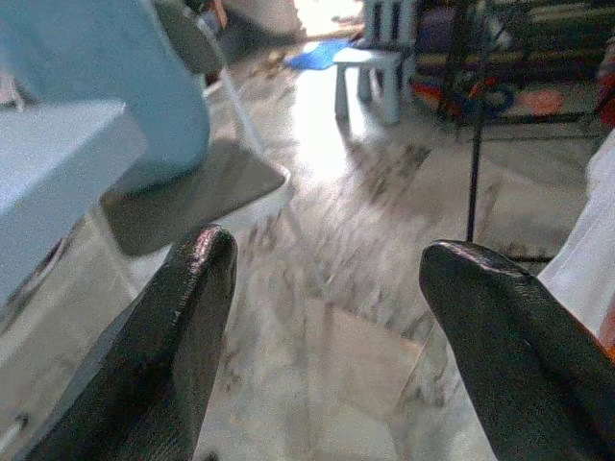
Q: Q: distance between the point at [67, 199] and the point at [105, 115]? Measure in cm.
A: 8.3 cm
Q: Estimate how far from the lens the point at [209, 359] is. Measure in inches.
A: 3.1 in
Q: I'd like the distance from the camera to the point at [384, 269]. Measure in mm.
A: 1125 mm
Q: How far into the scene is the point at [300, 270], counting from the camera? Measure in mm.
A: 1170 mm
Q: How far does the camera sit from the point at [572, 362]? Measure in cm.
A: 5.9 cm
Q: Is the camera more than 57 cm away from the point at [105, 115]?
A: no
